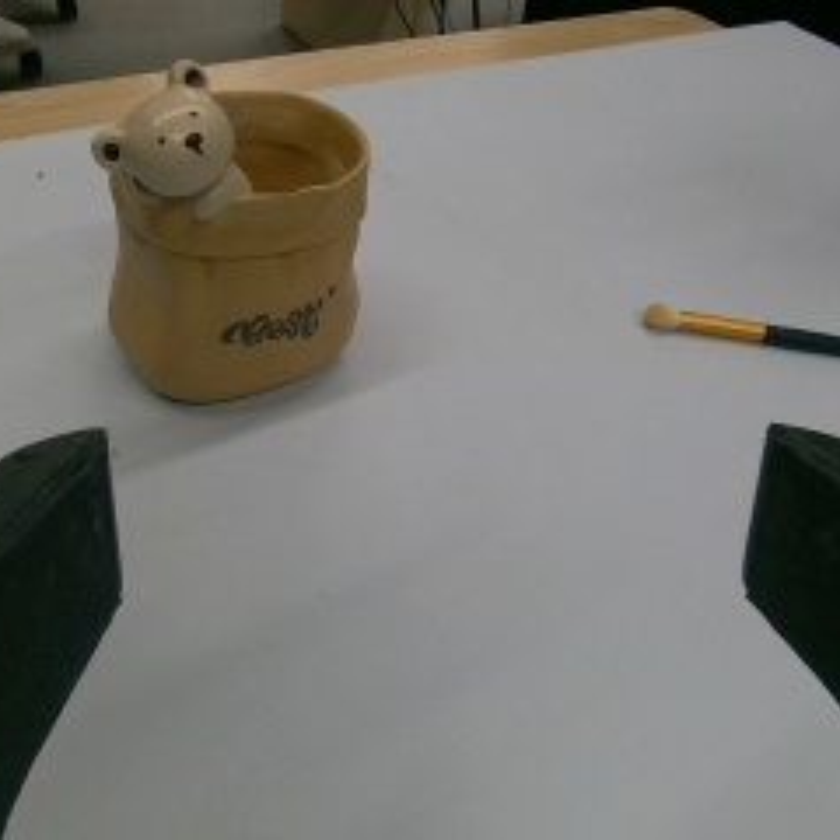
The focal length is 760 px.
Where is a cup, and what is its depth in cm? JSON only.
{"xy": [243, 264], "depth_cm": 22.0}
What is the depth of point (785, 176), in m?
0.421
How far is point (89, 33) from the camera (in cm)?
189.7
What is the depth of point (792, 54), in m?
0.556
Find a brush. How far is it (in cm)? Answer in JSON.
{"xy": [838, 344], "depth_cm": 31.0}
